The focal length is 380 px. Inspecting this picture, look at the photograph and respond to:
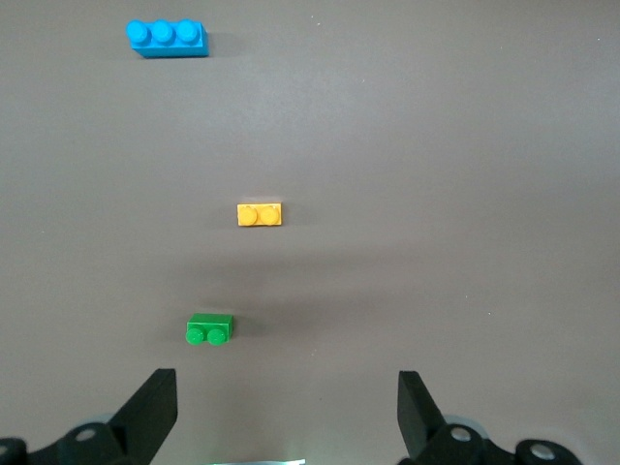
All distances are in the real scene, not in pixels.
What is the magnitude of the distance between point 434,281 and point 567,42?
41.4 centimetres

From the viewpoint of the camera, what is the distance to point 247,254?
595 millimetres

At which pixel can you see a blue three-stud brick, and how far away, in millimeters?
(168, 38), 489 millimeters

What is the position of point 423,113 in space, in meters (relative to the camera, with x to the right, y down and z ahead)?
(0.169, -0.187, 0.570)

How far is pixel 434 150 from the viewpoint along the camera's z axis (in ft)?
1.906

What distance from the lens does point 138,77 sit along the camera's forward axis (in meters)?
0.538

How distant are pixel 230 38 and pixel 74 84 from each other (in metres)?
0.234

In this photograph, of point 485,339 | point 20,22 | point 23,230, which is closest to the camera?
point 20,22

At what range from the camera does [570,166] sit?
1.957ft

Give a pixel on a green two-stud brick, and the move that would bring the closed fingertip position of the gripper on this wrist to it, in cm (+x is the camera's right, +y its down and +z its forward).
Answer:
(208, 330), offset (-14.8, 8.1, 40.7)

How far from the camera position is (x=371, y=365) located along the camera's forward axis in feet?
2.103

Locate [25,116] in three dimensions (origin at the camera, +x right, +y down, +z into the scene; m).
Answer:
(-0.417, -0.174, 0.540)

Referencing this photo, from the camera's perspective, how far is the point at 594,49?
565 mm

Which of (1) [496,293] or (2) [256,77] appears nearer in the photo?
(2) [256,77]

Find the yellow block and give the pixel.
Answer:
(260,214)

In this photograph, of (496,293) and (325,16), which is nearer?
(325,16)

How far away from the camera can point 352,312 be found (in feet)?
2.040

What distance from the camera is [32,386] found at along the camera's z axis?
24.20 inches

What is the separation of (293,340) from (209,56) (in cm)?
45.7

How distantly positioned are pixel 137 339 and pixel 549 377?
71.8 centimetres
